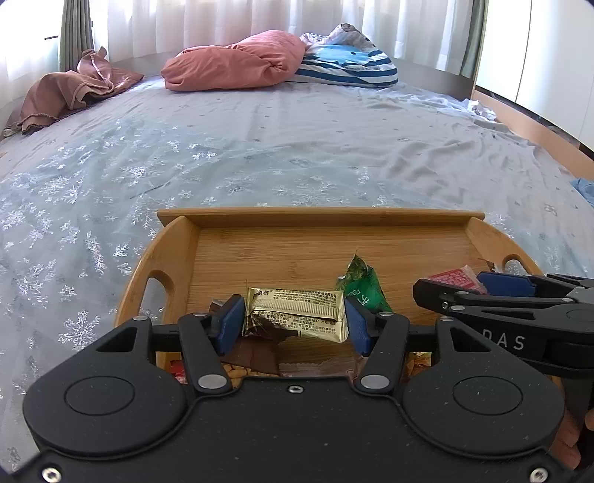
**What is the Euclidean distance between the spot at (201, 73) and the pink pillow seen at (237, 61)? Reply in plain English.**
Just about 0.123 metres.

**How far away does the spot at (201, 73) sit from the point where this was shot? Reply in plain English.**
Estimated at 0.745 metres.

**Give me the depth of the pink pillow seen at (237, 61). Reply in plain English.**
About 0.754 metres from the camera.

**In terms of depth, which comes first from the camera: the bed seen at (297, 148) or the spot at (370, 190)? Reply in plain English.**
The nearer one is the spot at (370, 190).

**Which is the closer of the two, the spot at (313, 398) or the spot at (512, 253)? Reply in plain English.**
It's the spot at (313, 398).

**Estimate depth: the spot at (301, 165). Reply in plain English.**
Looks like 0.374 metres.

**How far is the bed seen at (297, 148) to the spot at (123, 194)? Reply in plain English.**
Best guess: 0.263 metres.

